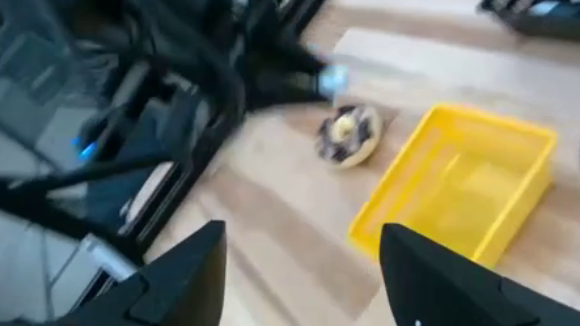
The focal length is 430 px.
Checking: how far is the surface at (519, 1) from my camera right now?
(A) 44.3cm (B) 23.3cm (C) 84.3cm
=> A
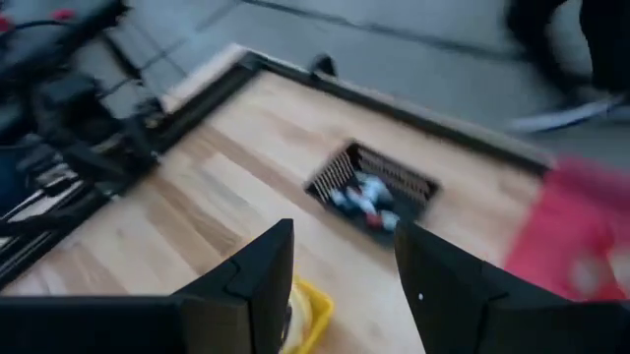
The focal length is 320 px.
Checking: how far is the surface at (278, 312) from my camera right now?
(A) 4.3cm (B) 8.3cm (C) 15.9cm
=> B
